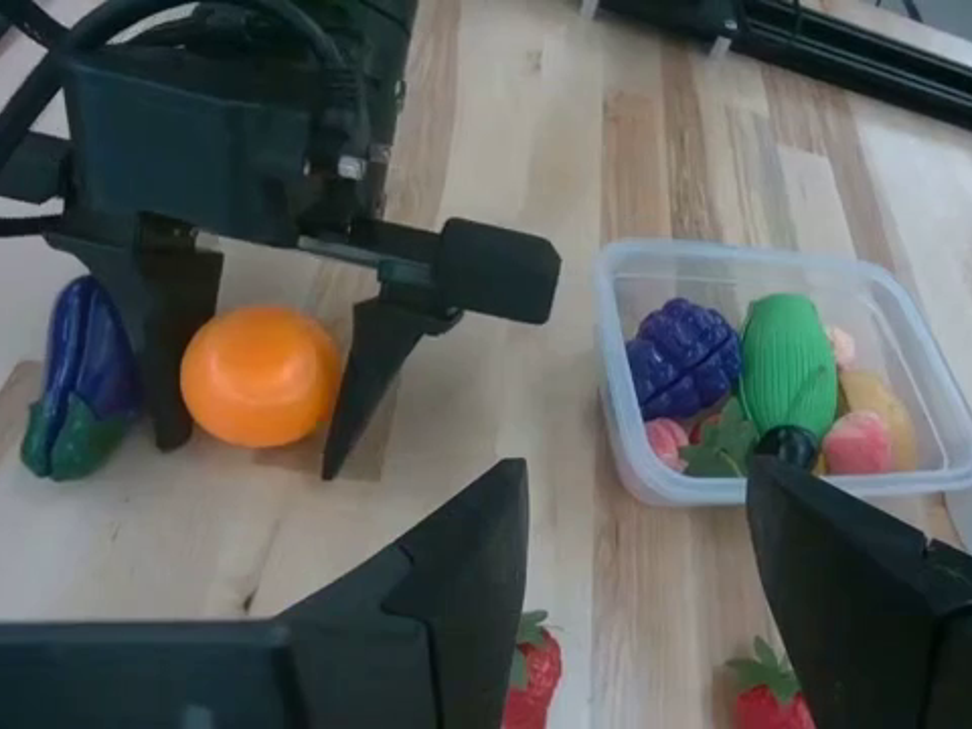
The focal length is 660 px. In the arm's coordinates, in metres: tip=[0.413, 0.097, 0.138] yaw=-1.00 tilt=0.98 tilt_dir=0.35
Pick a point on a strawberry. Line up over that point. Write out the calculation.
Strawberry: at (537, 659)
Going straight down, the gripper lands at: (472, 651)
Gap right in the image ≈ 0.016 m
Gap up in the image ≈ -0.007 m
Image right, in the arm's axes = (cos(yaw), sin(yaw)) = (cos(-1.00), sin(-1.00)) = (0.540, -0.841)
Image up, in the arm's axes = (-sin(yaw), cos(yaw)) = (0.841, 0.540)
Move = gap right × image right + gap up × image up = 0.016 × (0.540, -0.841) + (-0.007) × (0.841, 0.540) = (0.003, -0.017) m
New position = tip + move = (0.413, 0.097) + (0.003, -0.017) = (0.416, 0.080) m
Length of the move = √(0.003² + (-0.017)²) = 0.017 m
Lined up before moving (within 0.02 m)? 0.017 < 0.02, so yes
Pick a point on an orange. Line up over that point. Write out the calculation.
Orange: at (262, 361)
Going straight down, the gripper lands at: (472, 651)
Gap right in the image ≈ -0.086 m
Gap up in the image ≈ 0.078 m
Image right, in the arm's axes = (cos(yaw), sin(yaw)) = (cos(-1.00), sin(-1.00)) = (0.540, -0.841)
Image up, in the arm's axes = (-sin(yaw), cos(yaw)) = (0.841, 0.540)
Move = gap right × image right + gap up × image up = -0.086 × (0.540, -0.841) + 0.078 × (0.841, 0.540) = (0.019, 0.114) m
New position = tip + move = (0.413, 0.097) + (0.019, 0.114) = (0.432, 0.211) m
Length of the move = √(0.019² + 0.114²) = 0.116 m
Lined up before moving (within 0.02 m)? 0.116 ≥ 0.02, so no
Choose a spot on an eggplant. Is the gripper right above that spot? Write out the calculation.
Eggplant: at (86, 408)
Going straight down, the gripper lands at: (472, 651)
Gap right in the image ≈ -0.136 m
Gap up in the image ≈ 0.061 m
Image right, in the arm's axes = (cos(yaw), sin(yaw)) = (cos(-1.00), sin(-1.00)) = (0.540, -0.841)
Image up, in the arm's axes = (-sin(yaw), cos(yaw)) = (0.841, 0.540)
Move = gap right × image right + gap up × image up = -0.136 × (0.540, -0.841) + 0.061 × (0.841, 0.540) = (-0.022, 0.147) m
New position = tip + move = (0.413, 0.097) + (-0.022, 0.147) = (0.391, 0.244) m
Length of the move = √((-0.022)² + 0.147²) = 0.149 m
Lined up (within 0.02 m)? 0.149 ≥ 0.02, so no
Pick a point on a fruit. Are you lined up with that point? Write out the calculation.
Fruit: at (685, 347)
Going straight down, the gripper lands at: (472, 651)
Gap right in the image ≈ 0.071 m
Gap up in the image ≈ 0.117 m
Image right, in the arm's axes = (cos(yaw), sin(yaw)) = (cos(-1.00), sin(-1.00)) = (0.540, -0.841)
Image up, in the arm's axes = (-sin(yaw), cos(yaw)) = (0.841, 0.540)
Move = gap right × image right + gap up × image up = 0.071 × (0.540, -0.841) + 0.117 × (0.841, 0.540) = (0.137, 0.003) m
New position = tip + move = (0.413, 0.097) + (0.137, 0.003) = (0.550, 0.100) m
Length of the move = √(0.137² + 0.003²) = 0.137 m
Lined up (within 0.02 m)? 0.137 ≥ 0.02, so no
